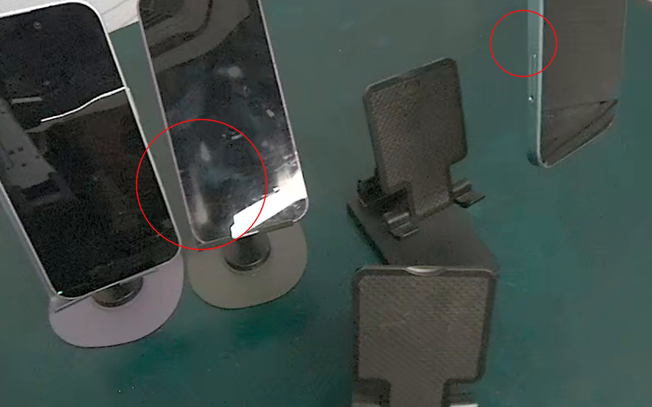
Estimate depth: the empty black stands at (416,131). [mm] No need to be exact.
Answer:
351 millimeters
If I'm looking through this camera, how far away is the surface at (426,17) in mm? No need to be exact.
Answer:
594 millimeters
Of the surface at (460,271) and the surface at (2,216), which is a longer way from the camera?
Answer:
the surface at (2,216)
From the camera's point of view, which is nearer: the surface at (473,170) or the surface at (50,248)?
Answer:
the surface at (50,248)
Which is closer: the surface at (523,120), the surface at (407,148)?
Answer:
the surface at (407,148)
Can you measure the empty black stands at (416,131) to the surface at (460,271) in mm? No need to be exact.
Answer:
120 millimeters
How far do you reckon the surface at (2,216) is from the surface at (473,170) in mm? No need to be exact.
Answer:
360 millimeters
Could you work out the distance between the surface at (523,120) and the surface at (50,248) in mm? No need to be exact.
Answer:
378 millimeters
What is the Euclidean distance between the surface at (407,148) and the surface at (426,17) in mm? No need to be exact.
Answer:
294 millimeters
